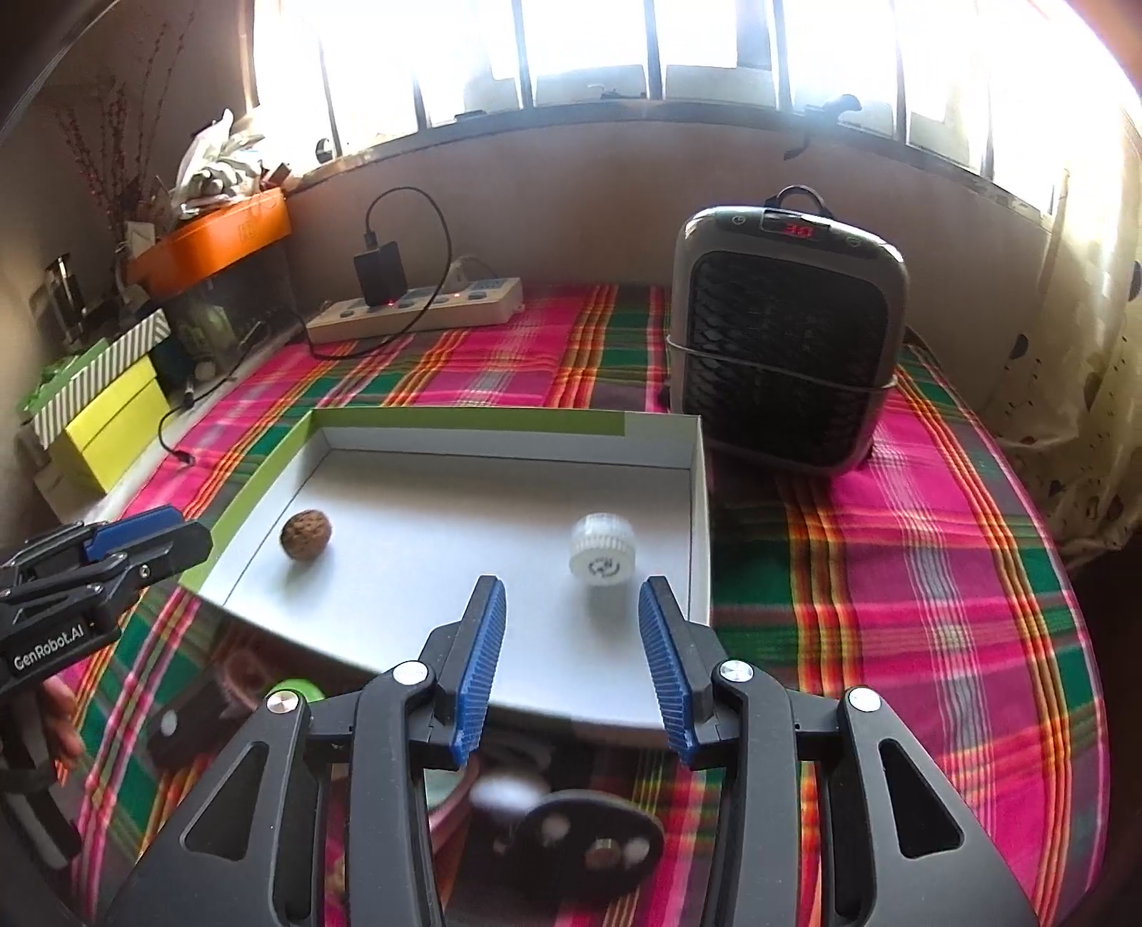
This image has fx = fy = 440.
To swap the places of the dark heater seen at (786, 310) and the white ribbed cap seen at (600, 539), which way in the image must the white ribbed cap seen at (600, 539) move, left or right? right
If the dark heater and the white ribbed cap seen at (600, 539) traded places in a tray, with the white ribbed cap seen at (600, 539) moving to where the dark heater is, which way in the image would the white ribbed cap seen at (600, 539) move, right or left? right
